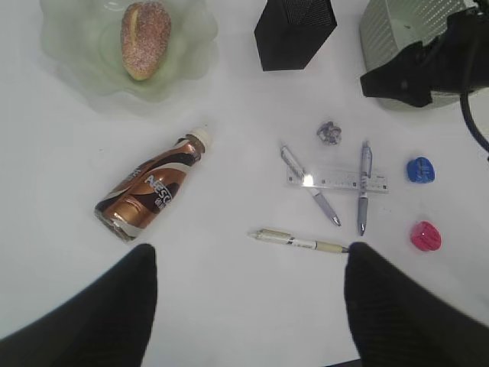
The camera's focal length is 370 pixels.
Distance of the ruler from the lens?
Roughly 547 millimeters
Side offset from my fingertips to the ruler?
107 millimeters right
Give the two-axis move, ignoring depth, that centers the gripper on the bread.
129 millimeters left, 76 millimeters up
